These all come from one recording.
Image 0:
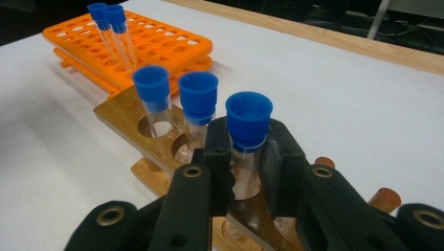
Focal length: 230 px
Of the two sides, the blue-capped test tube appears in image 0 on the left.
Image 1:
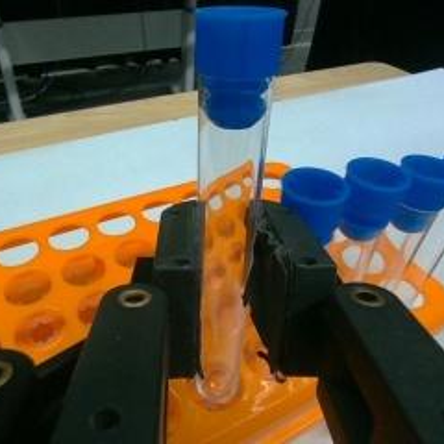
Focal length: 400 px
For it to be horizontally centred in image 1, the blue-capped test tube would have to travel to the left.
